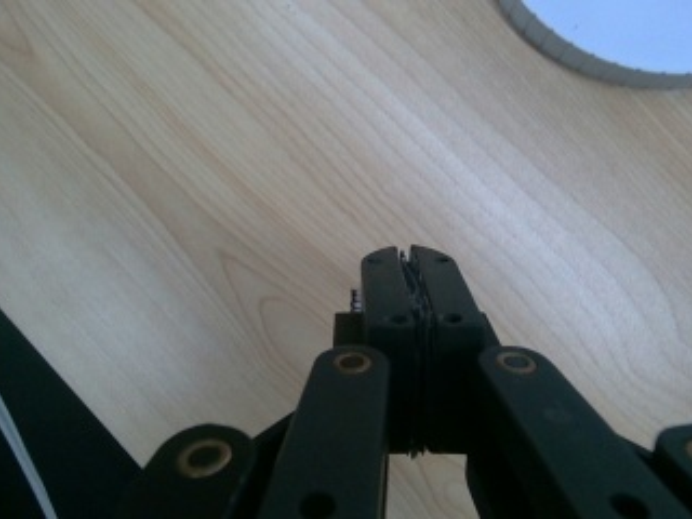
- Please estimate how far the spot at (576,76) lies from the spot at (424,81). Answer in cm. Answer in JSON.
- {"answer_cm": 6.8}
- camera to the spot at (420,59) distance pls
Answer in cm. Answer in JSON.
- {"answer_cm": 21.5}
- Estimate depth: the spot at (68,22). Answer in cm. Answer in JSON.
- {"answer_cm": 23.6}
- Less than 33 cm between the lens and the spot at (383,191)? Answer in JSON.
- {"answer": true}
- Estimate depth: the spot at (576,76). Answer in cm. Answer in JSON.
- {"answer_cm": 20.7}
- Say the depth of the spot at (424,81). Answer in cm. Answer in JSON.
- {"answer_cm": 21.5}
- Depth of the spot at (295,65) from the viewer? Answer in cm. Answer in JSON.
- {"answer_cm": 22.2}
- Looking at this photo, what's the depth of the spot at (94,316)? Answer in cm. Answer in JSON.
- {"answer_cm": 23.2}
